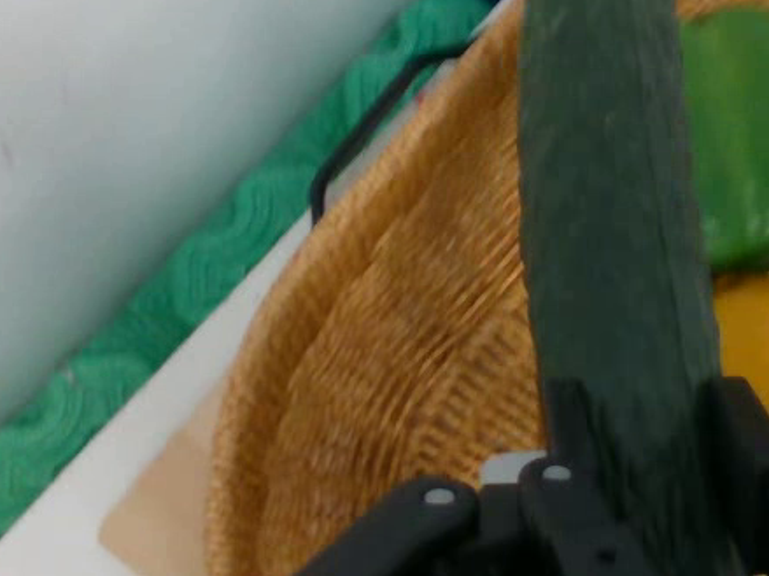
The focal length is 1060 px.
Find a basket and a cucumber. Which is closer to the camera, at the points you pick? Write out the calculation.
Basket: pixel (368, 373), depth ≈ 35.0 cm
Cucumber: pixel (617, 252), depth ≈ 19.0 cm
Compare the depths: 19.0 < 35.0
Answer: cucumber
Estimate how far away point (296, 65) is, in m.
0.629
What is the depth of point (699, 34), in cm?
32.9
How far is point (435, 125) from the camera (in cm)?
31.5
